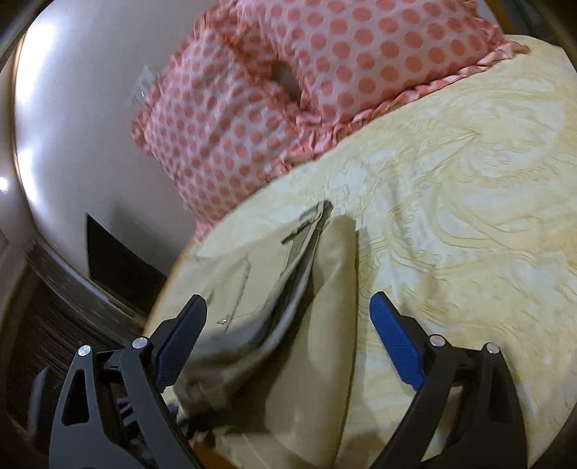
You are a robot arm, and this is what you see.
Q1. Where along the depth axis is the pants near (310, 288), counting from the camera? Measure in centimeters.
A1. The range from the camera to the pants near (310, 288) is 15.6 cm.

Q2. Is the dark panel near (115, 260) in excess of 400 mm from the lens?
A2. yes

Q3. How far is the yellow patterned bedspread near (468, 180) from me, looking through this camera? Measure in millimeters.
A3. Relative to the camera, the yellow patterned bedspread near (468, 180) sits at a depth of 116 mm.

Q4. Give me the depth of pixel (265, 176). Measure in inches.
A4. The estimated depth of pixel (265, 176) from the camera is 18.6 in.

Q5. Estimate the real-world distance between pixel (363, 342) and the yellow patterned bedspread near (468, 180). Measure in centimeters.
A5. Pixel (363, 342) and the yellow patterned bedspread near (468, 180) are 13.2 cm apart.

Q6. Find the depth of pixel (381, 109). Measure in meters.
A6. Pixel (381, 109) is at a depth of 0.298 m.

